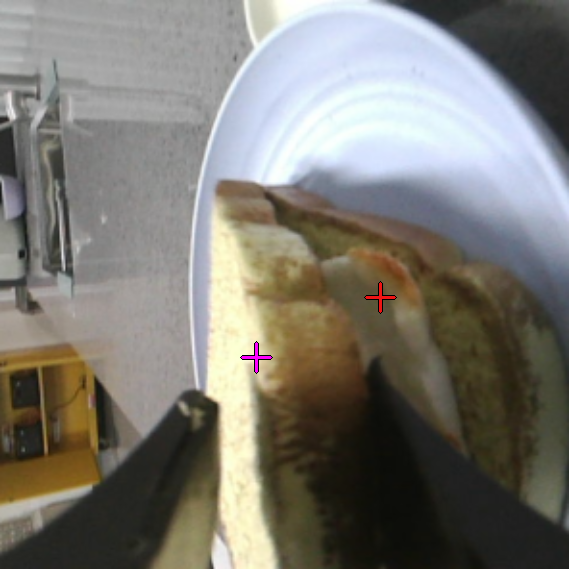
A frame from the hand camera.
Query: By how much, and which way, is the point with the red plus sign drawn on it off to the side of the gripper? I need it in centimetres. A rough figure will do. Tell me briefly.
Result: Approximately 2 cm right.
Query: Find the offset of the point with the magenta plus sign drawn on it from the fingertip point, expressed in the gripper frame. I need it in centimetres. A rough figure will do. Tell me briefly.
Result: Estimate: 1 cm left, 2 cm up and 0 cm back.
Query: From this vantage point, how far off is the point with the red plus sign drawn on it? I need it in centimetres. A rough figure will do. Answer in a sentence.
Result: It's 13 cm away.
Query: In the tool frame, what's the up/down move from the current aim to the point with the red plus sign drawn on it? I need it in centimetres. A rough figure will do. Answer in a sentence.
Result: That's 2 cm up, gripper frame.
